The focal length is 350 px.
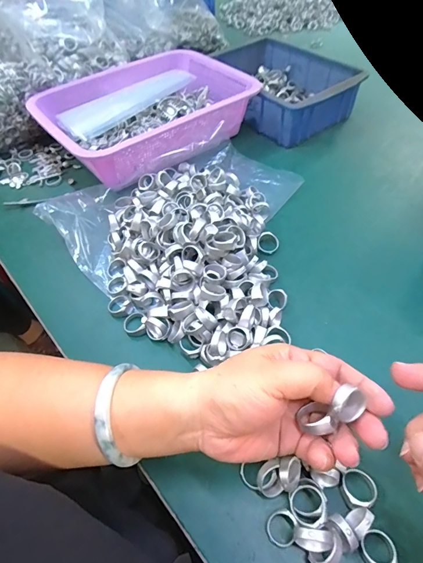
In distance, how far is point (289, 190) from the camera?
481 millimetres

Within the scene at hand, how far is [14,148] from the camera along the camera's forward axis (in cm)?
57.4

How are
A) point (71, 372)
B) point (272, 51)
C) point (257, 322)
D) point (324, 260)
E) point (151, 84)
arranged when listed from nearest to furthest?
point (71, 372) < point (257, 322) < point (324, 260) < point (151, 84) < point (272, 51)

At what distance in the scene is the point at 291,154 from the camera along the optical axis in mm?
548

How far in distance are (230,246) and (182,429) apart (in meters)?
0.19

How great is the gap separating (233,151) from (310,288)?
0.26m

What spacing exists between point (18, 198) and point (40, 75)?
20.3cm

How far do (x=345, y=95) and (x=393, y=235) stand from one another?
0.27 metres

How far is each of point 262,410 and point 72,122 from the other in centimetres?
52.6

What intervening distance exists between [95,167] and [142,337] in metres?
0.23

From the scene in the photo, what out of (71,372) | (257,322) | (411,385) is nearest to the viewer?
(411,385)

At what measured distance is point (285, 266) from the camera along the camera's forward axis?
1.319ft

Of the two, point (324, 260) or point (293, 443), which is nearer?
point (293, 443)

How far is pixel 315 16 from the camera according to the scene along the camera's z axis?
85.3cm

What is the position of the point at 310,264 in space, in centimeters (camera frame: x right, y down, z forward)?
(11.6, -1.9, 40.6)

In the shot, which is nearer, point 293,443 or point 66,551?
point 66,551

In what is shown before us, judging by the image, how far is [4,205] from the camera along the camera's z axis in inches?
19.15

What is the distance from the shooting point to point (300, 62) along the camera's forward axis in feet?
2.09

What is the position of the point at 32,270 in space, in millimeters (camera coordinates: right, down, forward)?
(-219, -14, 426)

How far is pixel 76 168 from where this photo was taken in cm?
54.2

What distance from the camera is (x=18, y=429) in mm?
230

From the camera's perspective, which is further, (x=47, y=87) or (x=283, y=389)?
(x=47, y=87)

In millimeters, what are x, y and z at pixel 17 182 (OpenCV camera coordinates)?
(-291, -149, 521)
